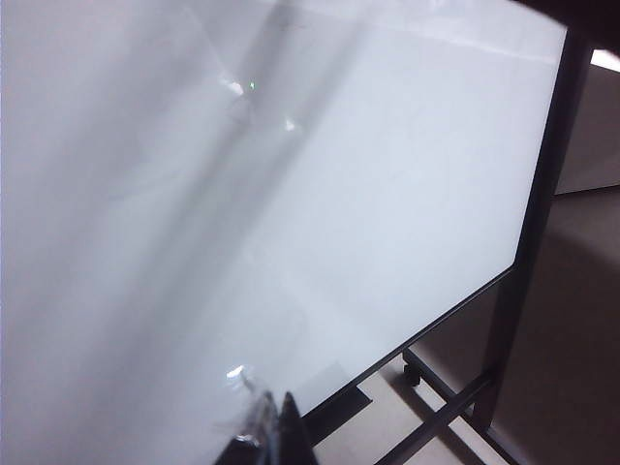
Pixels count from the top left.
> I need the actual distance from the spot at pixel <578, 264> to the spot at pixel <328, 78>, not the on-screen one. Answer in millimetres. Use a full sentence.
As the crow flies, the spot at pixel <578, 264> to the spot at pixel <328, 78> is 1476 millimetres.
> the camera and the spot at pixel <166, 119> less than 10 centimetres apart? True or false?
False
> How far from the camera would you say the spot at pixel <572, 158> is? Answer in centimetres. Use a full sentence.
Looking through the camera, the spot at pixel <572, 158> is about 160.1 centimetres away.
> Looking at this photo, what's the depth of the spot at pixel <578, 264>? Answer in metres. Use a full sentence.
Along the camera's viewing axis, the spot at pixel <578, 264> is 1.486 metres out.
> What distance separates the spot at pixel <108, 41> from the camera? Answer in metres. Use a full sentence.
The spot at pixel <108, 41> has a depth from the camera of 0.225 metres.
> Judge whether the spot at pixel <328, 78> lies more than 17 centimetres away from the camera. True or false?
True
